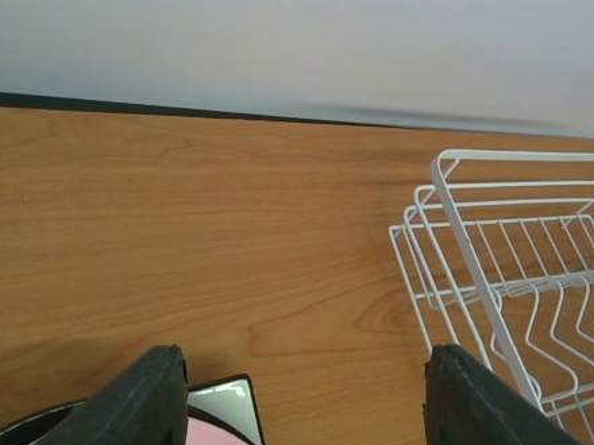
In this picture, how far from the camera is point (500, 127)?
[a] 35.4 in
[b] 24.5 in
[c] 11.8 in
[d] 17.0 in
b
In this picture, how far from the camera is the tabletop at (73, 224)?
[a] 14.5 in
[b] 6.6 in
a
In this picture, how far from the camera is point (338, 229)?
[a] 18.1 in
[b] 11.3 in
a
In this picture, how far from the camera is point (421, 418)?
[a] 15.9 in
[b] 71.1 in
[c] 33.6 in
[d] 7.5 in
a
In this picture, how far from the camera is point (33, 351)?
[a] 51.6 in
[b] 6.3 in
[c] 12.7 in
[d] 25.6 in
c
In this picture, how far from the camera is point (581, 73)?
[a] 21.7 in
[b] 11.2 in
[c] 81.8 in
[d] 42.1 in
a
